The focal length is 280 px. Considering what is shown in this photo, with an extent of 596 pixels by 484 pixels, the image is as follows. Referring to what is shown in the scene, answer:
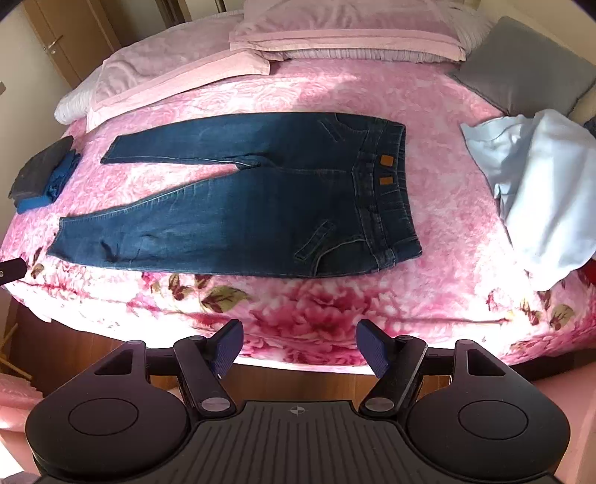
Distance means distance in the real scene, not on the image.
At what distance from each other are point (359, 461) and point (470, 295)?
0.455 m

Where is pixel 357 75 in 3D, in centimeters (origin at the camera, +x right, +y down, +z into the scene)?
(18.3, -58.3, 72.6)

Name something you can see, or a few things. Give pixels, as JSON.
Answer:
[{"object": "grey cushion", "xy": [522, 71]}, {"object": "light blue garment", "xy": [536, 190]}]

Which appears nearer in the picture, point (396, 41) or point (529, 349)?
point (529, 349)

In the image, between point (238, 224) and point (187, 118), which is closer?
point (238, 224)

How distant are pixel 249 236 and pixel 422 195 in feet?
1.138

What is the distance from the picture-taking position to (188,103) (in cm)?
76.7

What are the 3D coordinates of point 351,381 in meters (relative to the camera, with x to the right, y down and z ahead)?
(0.168, 0.396, 0.827)

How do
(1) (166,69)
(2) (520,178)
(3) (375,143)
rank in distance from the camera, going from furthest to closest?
(1) (166,69), (3) (375,143), (2) (520,178)

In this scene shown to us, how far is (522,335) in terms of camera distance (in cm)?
38.3

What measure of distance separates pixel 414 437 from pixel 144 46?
1338 millimetres

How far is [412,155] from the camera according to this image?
555 mm

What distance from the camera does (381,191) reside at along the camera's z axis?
51.0 cm

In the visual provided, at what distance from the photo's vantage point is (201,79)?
74.9cm

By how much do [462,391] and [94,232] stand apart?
0.769 metres

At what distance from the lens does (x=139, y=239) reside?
0.533 meters

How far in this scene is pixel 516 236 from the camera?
404mm

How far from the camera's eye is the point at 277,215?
0.510 metres
